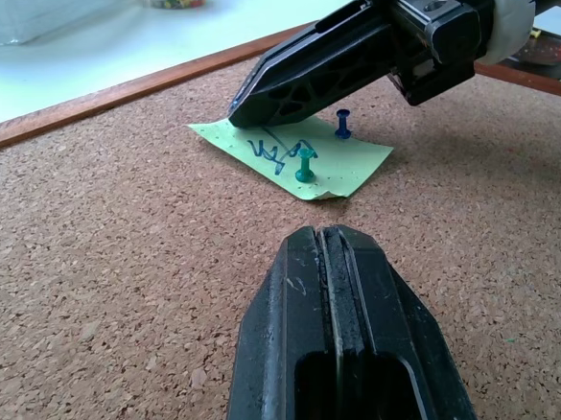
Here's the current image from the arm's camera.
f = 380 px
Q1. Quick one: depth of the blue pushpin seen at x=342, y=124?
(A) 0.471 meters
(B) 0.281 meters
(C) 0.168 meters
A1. C

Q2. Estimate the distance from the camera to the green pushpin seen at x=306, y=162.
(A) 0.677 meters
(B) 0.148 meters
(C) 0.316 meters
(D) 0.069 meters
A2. B

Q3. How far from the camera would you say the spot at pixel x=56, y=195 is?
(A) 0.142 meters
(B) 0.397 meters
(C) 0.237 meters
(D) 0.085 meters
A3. A

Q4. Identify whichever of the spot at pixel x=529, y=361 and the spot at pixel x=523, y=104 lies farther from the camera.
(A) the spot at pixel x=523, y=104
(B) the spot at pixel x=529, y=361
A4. A

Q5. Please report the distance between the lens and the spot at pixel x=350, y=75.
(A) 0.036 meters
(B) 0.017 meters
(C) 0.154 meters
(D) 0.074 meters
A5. C

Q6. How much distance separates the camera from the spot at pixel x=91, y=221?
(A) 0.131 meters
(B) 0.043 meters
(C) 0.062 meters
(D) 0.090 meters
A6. A

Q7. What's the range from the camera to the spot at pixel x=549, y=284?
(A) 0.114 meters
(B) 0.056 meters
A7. A

